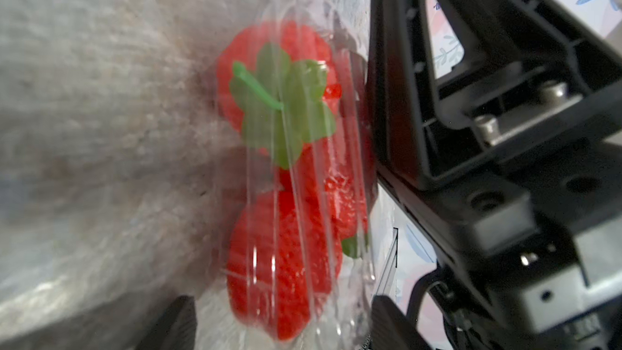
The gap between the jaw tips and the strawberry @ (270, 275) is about 0.011 m.
